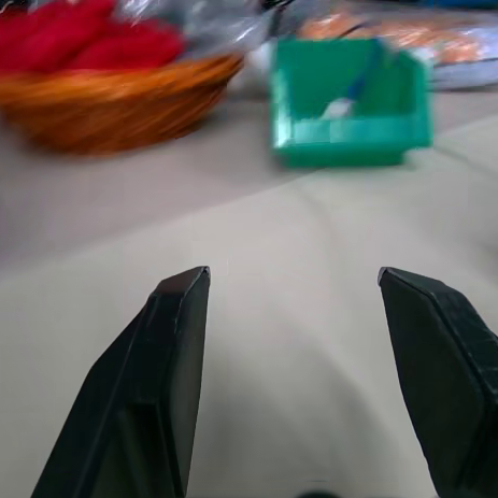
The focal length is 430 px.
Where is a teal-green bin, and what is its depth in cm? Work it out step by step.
Pixel: (401, 118)
Edges: (272, 103), (427, 103)
Size in the image = 427 - 272 = 155 px
Physical size ~ 12.0 cm
Distance from the camera = focal length * physical size / size in the image = 430 * 12.0 / 155 = 33.3 cm
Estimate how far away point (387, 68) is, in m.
0.37
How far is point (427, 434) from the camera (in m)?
0.08
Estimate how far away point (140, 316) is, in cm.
7.4
